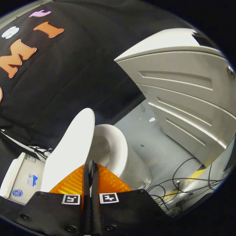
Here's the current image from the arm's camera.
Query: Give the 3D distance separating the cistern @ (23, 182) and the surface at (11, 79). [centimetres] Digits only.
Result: 100.2
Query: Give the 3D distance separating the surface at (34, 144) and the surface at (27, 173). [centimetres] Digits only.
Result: 86.3
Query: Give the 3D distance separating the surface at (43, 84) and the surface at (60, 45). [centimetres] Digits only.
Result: 46.3
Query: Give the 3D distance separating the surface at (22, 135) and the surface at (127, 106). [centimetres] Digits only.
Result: 134.9
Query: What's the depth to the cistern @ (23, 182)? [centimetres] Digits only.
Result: 26.8
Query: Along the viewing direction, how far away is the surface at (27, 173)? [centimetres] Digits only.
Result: 34.7
